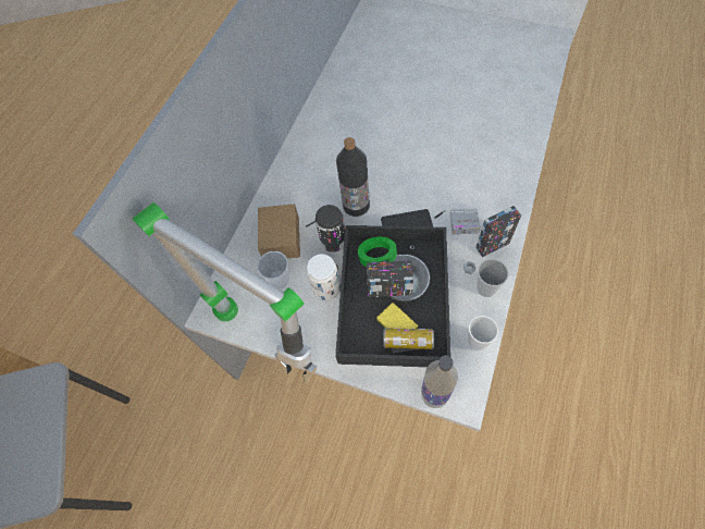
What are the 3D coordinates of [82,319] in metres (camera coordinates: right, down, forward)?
(-1.150, 0.233, 2.172)

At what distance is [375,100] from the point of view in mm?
1816

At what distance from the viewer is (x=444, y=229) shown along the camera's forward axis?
4.825 feet

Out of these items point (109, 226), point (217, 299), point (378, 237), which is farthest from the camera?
point (378, 237)

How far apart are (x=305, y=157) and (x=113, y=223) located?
79.3 cm

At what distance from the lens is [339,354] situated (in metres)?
1.324

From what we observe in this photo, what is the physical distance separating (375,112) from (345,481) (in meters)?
1.326

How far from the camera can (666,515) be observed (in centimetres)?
169.8

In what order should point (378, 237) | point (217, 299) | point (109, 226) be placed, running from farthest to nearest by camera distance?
point (378, 237) > point (217, 299) > point (109, 226)

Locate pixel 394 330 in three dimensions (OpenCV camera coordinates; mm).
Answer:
(112, 175, 1340)

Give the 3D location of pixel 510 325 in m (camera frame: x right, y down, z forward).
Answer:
(0.643, 0.249, 2.028)

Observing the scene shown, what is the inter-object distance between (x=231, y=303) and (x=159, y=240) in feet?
1.233

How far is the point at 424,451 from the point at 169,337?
1.121 m

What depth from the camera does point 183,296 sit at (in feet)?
4.651

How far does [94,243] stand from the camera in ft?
3.360

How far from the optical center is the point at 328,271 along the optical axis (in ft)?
4.433

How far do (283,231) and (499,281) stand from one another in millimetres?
647

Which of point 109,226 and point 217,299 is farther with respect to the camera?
point 217,299

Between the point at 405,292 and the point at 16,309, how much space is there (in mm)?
1807

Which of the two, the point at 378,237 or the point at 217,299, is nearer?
the point at 217,299

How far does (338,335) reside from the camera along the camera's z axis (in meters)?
1.347

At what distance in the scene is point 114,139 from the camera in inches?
103.13
